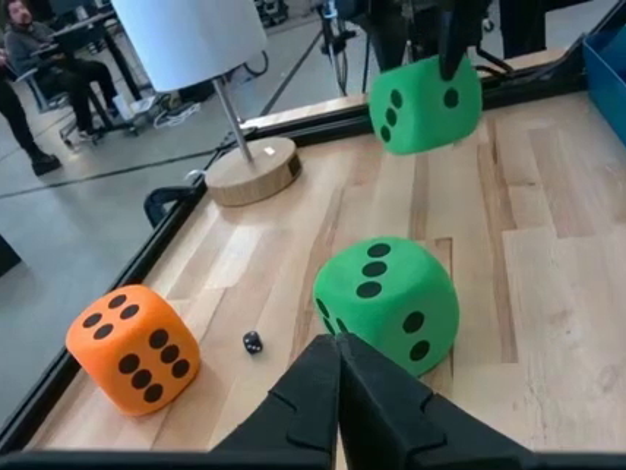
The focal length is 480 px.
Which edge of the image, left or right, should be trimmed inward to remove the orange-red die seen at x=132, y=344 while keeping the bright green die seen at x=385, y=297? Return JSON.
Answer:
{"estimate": "left"}
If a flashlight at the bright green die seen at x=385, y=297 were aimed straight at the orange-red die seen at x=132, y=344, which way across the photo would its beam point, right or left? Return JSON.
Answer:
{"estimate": "left"}
